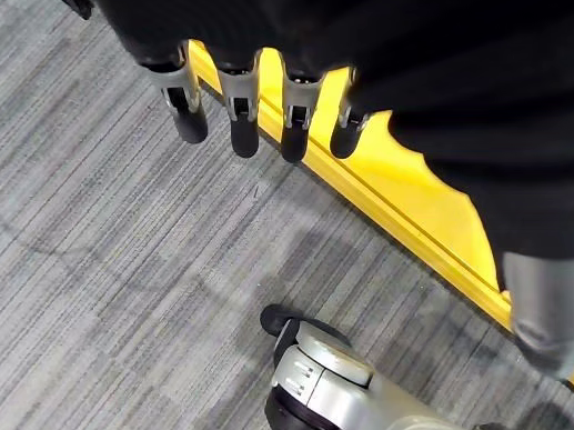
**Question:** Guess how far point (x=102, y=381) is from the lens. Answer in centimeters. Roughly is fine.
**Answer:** 61cm

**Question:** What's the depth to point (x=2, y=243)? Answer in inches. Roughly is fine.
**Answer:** 26in

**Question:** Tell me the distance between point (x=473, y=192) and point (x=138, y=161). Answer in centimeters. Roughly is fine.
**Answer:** 70cm

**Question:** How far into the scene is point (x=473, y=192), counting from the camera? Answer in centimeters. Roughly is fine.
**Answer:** 7cm

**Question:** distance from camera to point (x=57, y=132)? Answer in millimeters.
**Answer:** 689mm

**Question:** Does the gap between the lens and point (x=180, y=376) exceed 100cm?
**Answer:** No

